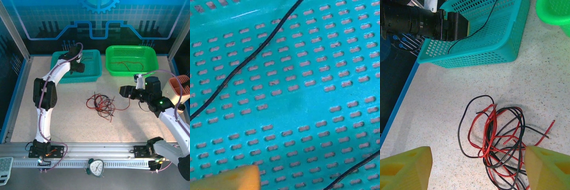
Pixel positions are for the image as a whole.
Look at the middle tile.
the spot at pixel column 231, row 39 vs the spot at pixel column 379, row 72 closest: the spot at pixel column 379, row 72
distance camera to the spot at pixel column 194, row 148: 20.1 centimeters
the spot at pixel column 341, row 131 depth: 17.9 centimeters
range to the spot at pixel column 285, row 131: 18.8 centimeters
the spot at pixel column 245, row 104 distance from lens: 19.7 centimeters
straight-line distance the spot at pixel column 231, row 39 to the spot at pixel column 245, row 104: 6.1 centimeters
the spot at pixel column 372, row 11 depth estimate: 18.3 centimeters
